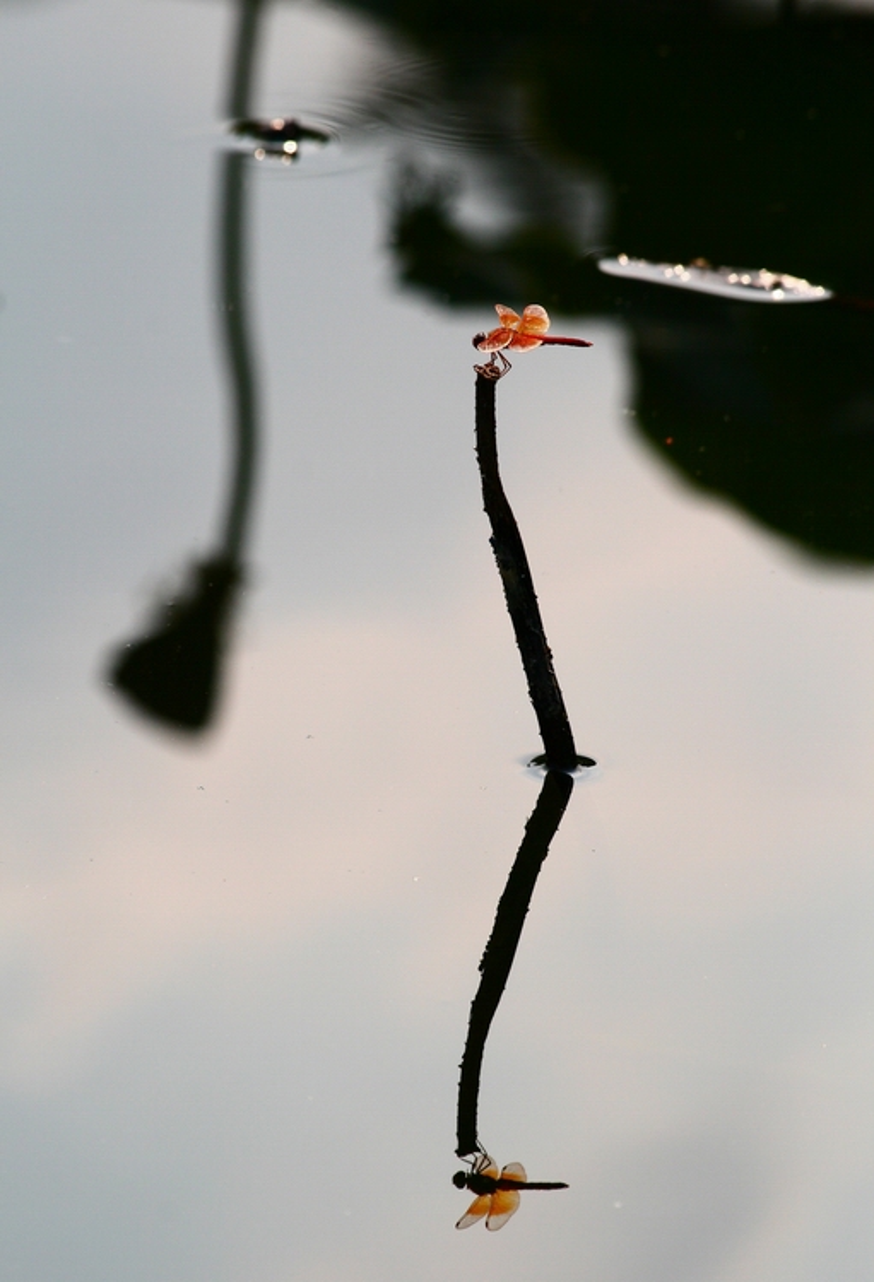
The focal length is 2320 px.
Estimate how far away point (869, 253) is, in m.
1.048
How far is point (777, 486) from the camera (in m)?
0.887
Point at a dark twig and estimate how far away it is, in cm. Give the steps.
Location: (520, 587)
Edges: (479, 368), (561, 768)
Size in pixels = √((561 - 479)² + (768 - 368)²) = 408 px
Actual size ≈ 12.4 cm
Distance from the camera = focal length × actual size / size in pixels = 2320 × 12.4 / 408 = 70.5 cm
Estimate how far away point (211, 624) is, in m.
0.817
